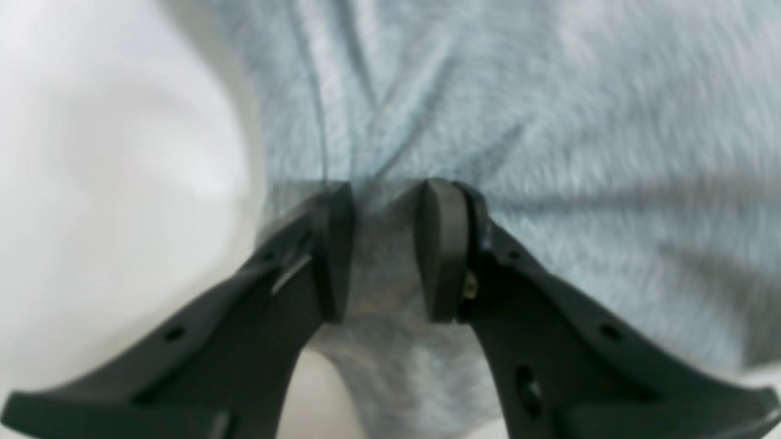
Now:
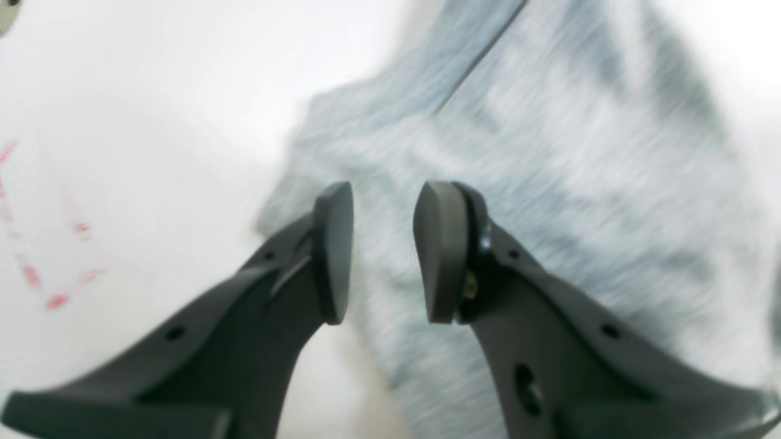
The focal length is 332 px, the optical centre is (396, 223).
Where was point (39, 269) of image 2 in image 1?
out of view
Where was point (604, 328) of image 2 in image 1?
on the gripper
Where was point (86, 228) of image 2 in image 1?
out of view
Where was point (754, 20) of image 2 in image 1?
out of view
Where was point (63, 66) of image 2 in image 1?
out of view
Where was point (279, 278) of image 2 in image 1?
on the gripper
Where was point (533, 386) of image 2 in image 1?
on the gripper
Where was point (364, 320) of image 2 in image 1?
hidden
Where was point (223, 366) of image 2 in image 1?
on the gripper
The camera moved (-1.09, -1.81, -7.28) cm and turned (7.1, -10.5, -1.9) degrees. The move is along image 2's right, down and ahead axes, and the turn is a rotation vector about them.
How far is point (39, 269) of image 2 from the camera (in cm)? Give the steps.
Match in image 1: out of view, so can't triangulate
Depth ≈ 26.4 cm
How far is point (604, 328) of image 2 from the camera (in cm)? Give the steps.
Match in image 1: it moves with the camera, so can't triangulate
Depth ≈ 6.0 cm
